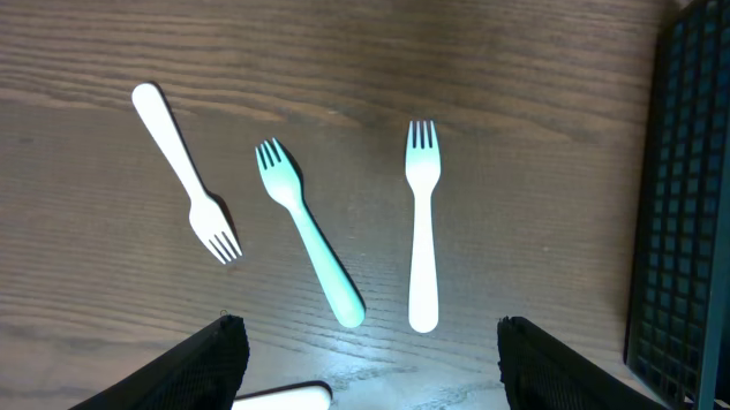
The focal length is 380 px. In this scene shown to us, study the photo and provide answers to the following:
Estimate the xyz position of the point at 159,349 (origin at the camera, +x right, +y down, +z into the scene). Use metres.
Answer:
(-0.165, 0.117, 0.301)

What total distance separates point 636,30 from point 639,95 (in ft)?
0.162

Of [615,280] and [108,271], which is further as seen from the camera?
[108,271]

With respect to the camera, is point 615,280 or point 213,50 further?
point 213,50

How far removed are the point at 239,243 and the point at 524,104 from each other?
0.808 ft

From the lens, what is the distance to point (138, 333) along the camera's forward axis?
11.91 inches

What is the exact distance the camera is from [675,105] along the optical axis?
24.8 cm

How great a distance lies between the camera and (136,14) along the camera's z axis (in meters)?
0.307

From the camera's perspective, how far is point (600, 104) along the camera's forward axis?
0.918 ft

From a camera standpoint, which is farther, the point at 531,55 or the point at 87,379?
the point at 87,379

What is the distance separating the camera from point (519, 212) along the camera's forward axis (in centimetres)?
28.3

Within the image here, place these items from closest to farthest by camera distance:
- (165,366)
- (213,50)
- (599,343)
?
(165,366) → (599,343) → (213,50)

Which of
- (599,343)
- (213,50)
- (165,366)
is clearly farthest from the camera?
(213,50)

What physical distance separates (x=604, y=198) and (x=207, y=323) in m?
0.323

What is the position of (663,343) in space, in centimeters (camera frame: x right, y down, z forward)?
(19.1, 8.9, 23.5)

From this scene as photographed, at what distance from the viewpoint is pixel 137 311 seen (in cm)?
30.3

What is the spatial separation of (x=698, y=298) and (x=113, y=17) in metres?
0.461

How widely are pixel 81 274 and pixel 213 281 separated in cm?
11.3

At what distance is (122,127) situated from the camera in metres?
0.306

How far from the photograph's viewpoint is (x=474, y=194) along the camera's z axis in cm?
28.5

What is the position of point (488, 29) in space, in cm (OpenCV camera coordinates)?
(9.5, -13.6, 28.6)

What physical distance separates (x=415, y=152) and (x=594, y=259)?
0.157m

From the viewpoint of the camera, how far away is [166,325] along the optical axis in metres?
0.301
